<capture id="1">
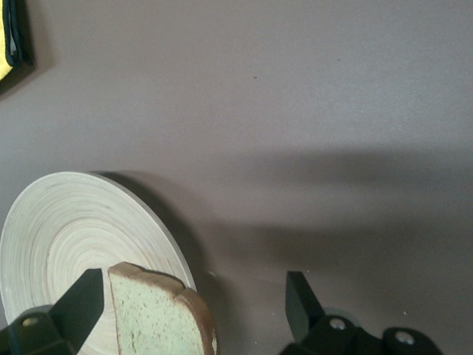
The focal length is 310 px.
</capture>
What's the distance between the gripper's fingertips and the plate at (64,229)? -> It measures 28.8cm.
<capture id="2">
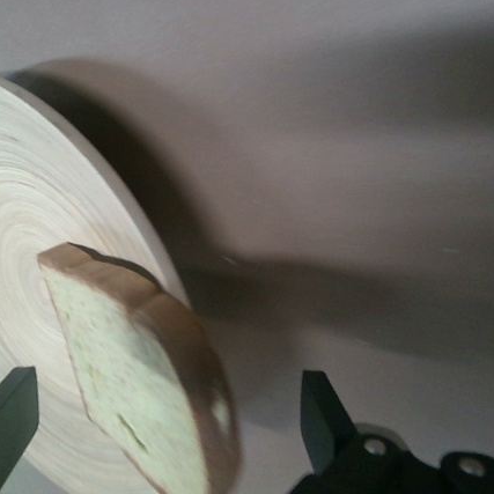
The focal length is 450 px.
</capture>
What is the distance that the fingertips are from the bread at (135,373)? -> Close to 3.7cm.
